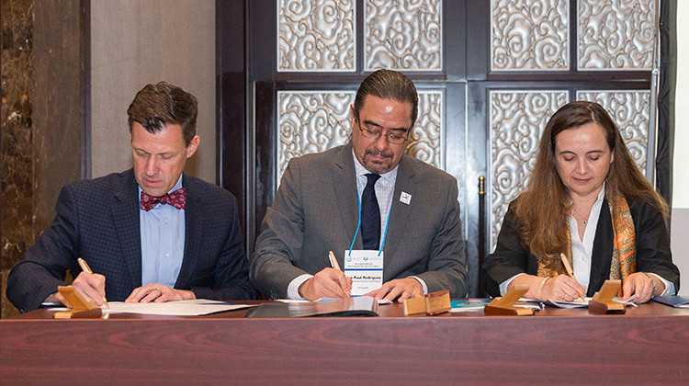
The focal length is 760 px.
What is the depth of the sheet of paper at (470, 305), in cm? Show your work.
Endpoints: (450, 305), (488, 303)
Actual size ~ 10.6 cm
Size in pixels = sqrt((488 - 450)**2 + (305 - 303)**2) = 38 px
Depth = focal length * actual size / size in pixels = 760 * 10.6 / 38 = 212.0 cm
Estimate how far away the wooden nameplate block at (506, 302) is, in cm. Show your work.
Endpoints: (484, 310), (534, 310)
Actual size ~ 12.4 cm
Size in pixels = 534 - 484 = 50 px
Depth = focal length * actual size / size in pixels = 760 * 12.4 / 50 = 188.5 cm
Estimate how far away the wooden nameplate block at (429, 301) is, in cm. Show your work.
Endpoints: (403, 310), (451, 300)
Actual size ~ 11.6 cm
Size in pixels = sqrt((451 - 403)**2 + (310 - 300)**2) = 49 px
Depth = focal length * actual size / size in pixels = 760 * 11.6 / 49 = 179.9 cm
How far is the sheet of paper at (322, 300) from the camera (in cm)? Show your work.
Endpoints: (279, 299), (392, 301)
Actual size ~ 33.4 cm
Size in pixels = sqrt((392 - 279)**2 + (301 - 299)**2) = 113 px
Depth = focal length * actual size / size in pixels = 760 * 33.4 / 113 = 224.6 cm
